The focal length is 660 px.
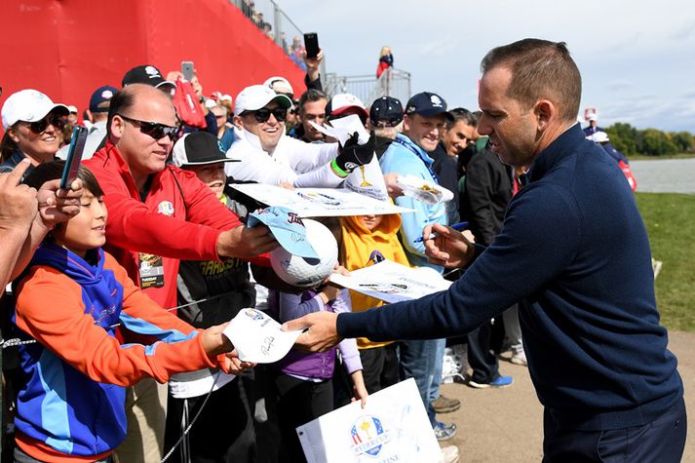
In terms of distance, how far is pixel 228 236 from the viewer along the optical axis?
2766 millimetres

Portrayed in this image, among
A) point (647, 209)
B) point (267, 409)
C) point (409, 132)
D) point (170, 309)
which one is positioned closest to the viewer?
point (170, 309)

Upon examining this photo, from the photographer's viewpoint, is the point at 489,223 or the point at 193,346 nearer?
the point at 193,346

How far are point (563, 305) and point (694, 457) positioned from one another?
137 inches

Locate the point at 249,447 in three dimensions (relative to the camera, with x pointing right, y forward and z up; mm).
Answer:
(-552, 3691, -1213)

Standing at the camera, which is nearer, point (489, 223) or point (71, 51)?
point (489, 223)

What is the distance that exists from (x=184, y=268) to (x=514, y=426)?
10.8 ft

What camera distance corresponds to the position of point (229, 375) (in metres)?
3.49

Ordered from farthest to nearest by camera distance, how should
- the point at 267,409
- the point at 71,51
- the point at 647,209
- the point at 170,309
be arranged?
1. the point at 647,209
2. the point at 71,51
3. the point at 267,409
4. the point at 170,309

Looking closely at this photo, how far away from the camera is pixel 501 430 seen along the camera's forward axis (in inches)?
215

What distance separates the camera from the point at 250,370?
150 inches

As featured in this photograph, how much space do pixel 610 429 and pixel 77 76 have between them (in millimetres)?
9144

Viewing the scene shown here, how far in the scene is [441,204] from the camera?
5.06 m

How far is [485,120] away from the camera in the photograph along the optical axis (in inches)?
97.9

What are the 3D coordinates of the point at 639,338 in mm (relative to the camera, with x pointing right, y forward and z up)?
(1036, 2332, -380)

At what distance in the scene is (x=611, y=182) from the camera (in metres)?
2.29

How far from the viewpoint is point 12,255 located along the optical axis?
2.14 meters

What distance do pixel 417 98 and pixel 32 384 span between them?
3.85 metres

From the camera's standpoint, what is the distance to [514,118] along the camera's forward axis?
7.95 ft

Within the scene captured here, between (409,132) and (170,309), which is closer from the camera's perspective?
(170,309)

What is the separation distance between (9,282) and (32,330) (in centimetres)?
27

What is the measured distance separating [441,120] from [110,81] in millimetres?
6187

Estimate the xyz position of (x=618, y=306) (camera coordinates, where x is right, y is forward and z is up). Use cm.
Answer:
(94, 229, -26)
